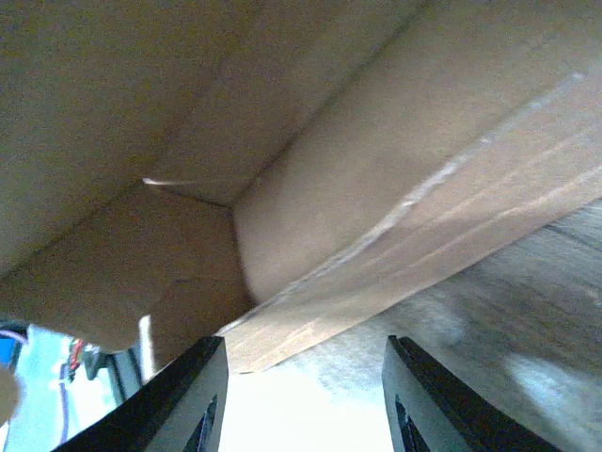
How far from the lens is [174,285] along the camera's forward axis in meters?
0.160

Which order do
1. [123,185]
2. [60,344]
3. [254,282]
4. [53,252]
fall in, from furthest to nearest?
[60,344] > [254,282] > [123,185] > [53,252]

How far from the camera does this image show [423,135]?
12.5 cm

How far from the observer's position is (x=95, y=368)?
322 millimetres

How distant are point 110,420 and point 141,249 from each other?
0.361ft

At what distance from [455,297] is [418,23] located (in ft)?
0.331

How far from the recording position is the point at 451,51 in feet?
0.405

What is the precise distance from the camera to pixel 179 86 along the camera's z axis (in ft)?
0.431

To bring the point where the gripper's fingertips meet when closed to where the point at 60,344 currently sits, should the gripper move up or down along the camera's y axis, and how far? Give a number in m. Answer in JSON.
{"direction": "down", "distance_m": 0.116}

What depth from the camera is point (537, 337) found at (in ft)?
0.297

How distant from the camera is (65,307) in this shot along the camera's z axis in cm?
12.7

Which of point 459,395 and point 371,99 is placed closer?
point 459,395

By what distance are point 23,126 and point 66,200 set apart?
0.038 metres

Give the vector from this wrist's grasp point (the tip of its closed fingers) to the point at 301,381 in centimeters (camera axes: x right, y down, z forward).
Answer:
(-0.1, 2.8, 5.1)

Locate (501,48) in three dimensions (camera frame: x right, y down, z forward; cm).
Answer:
(6.2, -5.4, 11.1)

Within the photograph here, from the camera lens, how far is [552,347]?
0.088 meters

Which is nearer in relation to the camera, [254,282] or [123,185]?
[123,185]

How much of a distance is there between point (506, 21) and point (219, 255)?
0.149 m

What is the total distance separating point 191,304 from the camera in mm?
160

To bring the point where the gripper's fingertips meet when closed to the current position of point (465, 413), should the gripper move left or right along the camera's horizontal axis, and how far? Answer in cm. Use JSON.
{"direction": "right", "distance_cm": 2.5}

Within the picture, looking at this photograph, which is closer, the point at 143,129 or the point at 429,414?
the point at 429,414

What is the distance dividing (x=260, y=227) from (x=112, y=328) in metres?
0.081

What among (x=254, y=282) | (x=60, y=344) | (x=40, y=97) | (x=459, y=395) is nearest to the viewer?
(x=459, y=395)

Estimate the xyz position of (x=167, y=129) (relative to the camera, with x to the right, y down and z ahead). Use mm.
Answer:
(-54, -39, 149)

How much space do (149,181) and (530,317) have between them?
16.1 centimetres

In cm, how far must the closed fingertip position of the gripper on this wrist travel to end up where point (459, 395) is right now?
4.2

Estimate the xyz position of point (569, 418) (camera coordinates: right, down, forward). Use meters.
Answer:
(0.062, 0.044, 0.083)
